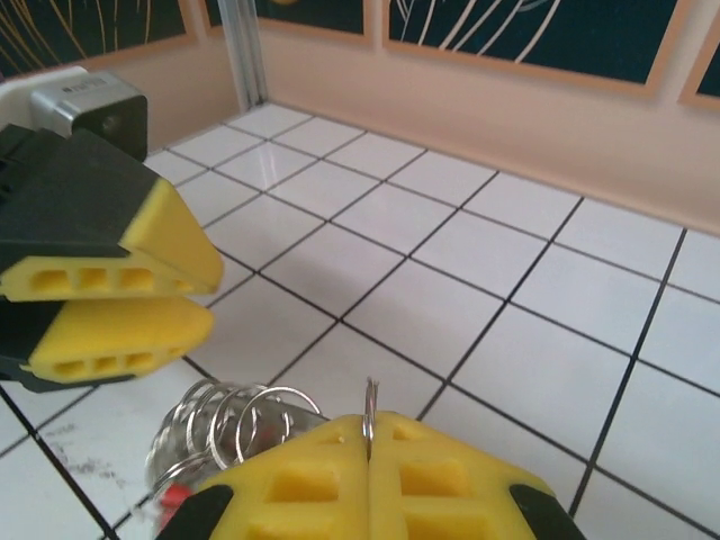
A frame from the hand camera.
### What's the camera's distance to the spot at pixel (479, 500) in cm? Digits only.
6.0

### Which lies at the greater depth: the spot at pixel (57, 168) or the spot at pixel (680, 217)?
spot at pixel (680, 217)

### Between the spot at pixel (133, 237) and the spot at pixel (203, 200), what's closest to the camera?
spot at pixel (133, 237)

### Give me the depth of the spot at pixel (293, 372). In cm, please. Digits only.
32.4

### does the spot at pixel (62, 208) exceed 7 centimeters in distance from the camera
Reply YES or NO.
YES

### Can you measure the spot at pixel (203, 200) to the spot at pixel (293, 372) in cm? Digits only.
27.4

